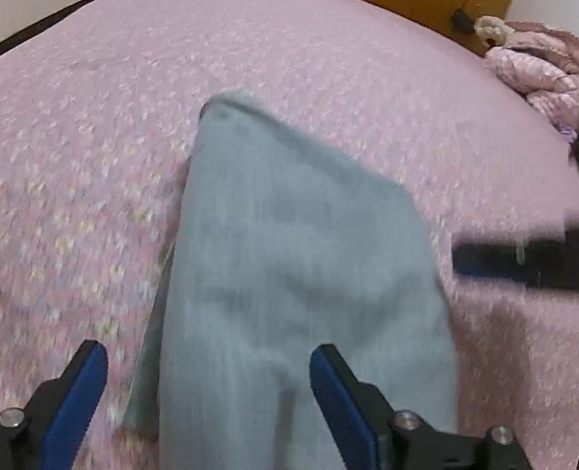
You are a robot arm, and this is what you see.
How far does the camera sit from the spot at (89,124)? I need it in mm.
230 mm
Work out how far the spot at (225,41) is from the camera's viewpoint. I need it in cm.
41.1 cm
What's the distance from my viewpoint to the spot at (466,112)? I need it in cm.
53.8 cm
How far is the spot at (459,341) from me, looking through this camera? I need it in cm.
20.8 cm
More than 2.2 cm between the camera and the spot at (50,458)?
yes
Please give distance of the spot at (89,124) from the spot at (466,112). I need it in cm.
56.9 cm
